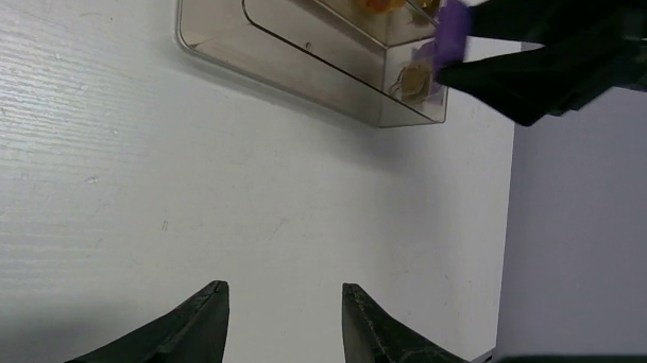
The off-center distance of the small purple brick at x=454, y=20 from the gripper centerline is 12 centimeters right.
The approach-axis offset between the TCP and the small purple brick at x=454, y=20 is 24 centimeters.
